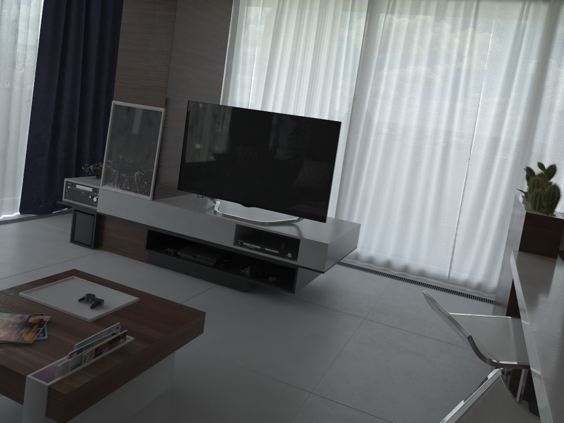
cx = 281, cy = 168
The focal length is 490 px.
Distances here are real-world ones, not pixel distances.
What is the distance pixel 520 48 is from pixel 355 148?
1.63m

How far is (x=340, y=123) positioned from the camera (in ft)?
10.7

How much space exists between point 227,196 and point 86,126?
2.31 meters

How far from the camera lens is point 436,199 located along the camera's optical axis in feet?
14.1

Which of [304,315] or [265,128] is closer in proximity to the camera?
[304,315]

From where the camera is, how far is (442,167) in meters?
4.26

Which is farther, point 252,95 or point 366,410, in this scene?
point 252,95

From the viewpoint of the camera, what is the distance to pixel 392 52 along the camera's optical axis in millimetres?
4416

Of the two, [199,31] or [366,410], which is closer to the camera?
[366,410]

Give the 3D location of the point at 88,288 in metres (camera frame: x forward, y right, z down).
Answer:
(2.28, -0.91, 0.56)

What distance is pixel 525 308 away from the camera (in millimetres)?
1609

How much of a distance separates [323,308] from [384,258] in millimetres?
1348

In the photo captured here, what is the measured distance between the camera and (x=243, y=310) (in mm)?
3135

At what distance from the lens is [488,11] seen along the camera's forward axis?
410 centimetres

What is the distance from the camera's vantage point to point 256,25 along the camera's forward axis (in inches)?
196

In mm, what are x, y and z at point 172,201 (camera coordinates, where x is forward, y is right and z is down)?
(3741, -845, 260)

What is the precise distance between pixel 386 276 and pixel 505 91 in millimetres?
1865

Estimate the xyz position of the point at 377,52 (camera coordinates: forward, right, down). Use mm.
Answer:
(4521, 883, -1073)

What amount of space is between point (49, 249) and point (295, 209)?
196cm

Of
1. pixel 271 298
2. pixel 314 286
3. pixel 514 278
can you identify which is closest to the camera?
pixel 514 278

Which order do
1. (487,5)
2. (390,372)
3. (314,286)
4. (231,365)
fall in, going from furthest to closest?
(487,5)
(314,286)
(390,372)
(231,365)

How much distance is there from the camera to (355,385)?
2.43m

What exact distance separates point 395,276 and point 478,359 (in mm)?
1483
